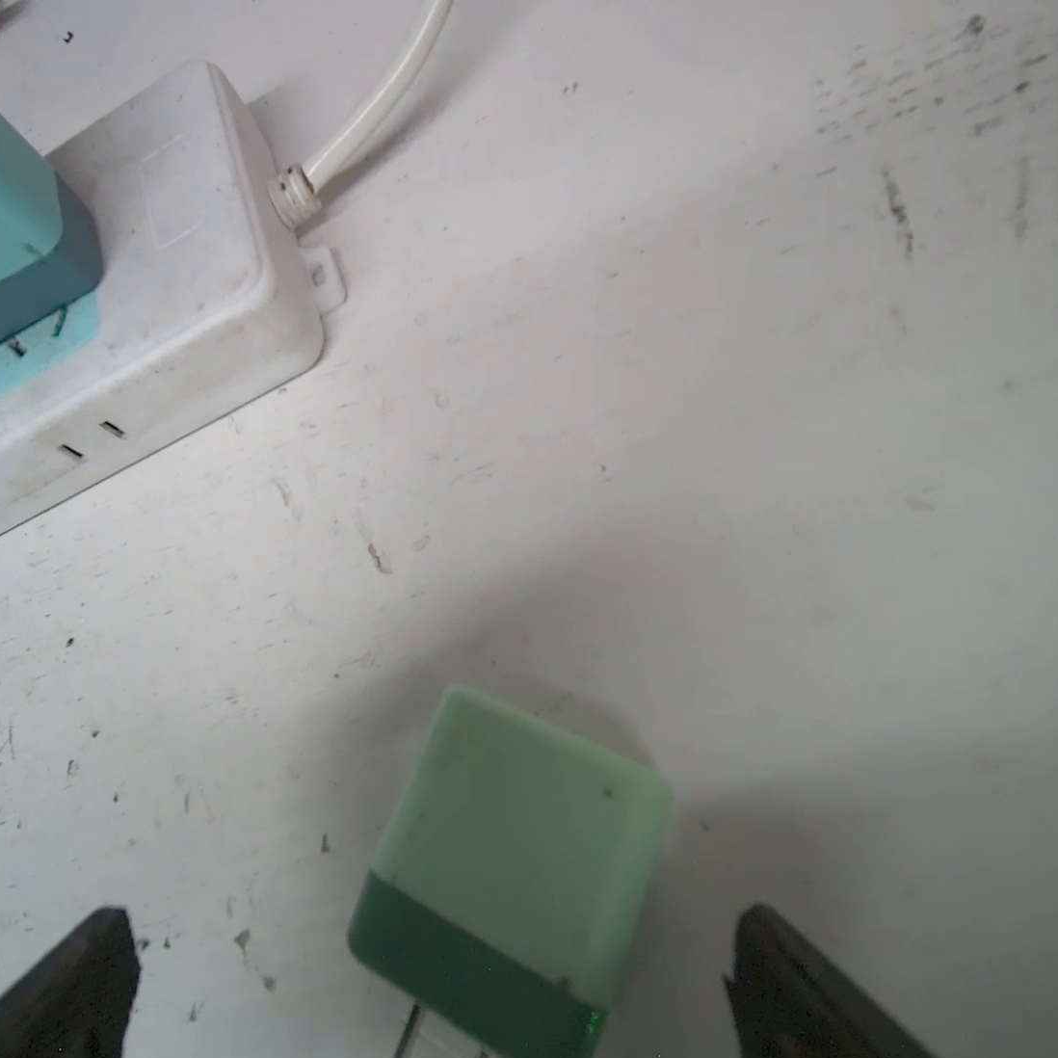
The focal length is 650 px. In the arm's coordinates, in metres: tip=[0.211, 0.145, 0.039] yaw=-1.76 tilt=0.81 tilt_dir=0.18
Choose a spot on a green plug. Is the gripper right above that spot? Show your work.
Green plug: pixel (512, 880)
Where the gripper would land: (441, 928)
Gap right in the picture ~ 0.011 m
Gap up in the picture ~ 0.006 m
Picture right, in the arm's axes = (cos(yaw), sin(yaw)) = (cos(-1.76), sin(-1.76)) = (-0.188, -0.982)
Picture up, in the arm's axes = (-sin(yaw), cos(yaw)) = (0.982, -0.188)
Move = gap right * picture right + gap up * picture up = 0.011 * (-0.188, -0.982) + 0.006 * (0.982, -0.188) = (0.004, -0.012) m
Goal = tip + move = (0.211, 0.145) + (0.004, -0.012) = (0.215, 0.133) m
Distance to move = sqrt(0.004**2 + (-0.012)**2) = 0.013 m
Lined up (within 0.02 m)? 0.013 < 0.02, so yes
